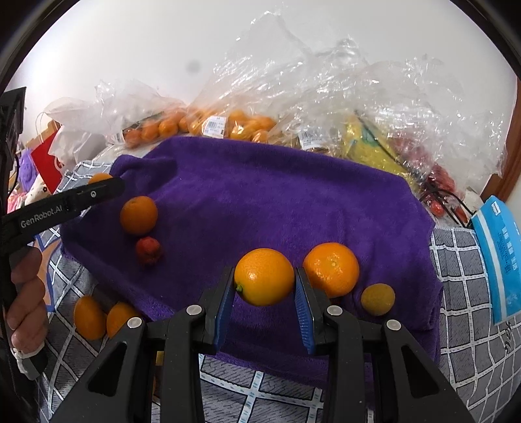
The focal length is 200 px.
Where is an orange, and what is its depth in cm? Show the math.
Position in the image: (264, 277)
Endpoints: (239, 294), (288, 260)
Span in pixels = √((288 − 239)² + (294 − 260)²) = 60 px
Physical span ≈ 3.3 cm
Depth = focal length × physical span / span in pixels = 200 × 3.3 / 60 = 11.0 cm
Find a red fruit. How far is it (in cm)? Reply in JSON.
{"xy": [148, 250], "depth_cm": 14.6}
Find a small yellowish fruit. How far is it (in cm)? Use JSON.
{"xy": [377, 299], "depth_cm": 11.4}
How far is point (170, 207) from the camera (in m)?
0.203
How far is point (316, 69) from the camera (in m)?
0.235
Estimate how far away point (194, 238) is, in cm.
17.7
